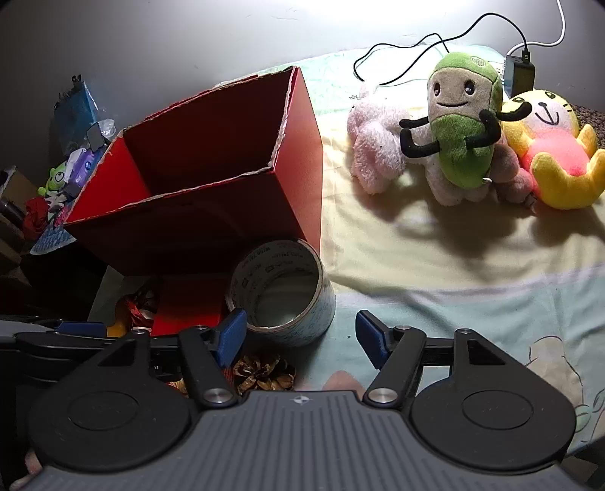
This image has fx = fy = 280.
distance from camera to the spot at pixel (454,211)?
0.250 metres

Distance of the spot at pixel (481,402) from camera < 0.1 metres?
yep

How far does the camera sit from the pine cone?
0.201 metres

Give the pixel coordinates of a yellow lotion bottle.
not in the image

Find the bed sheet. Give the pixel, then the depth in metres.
(435,272), 0.226 metres

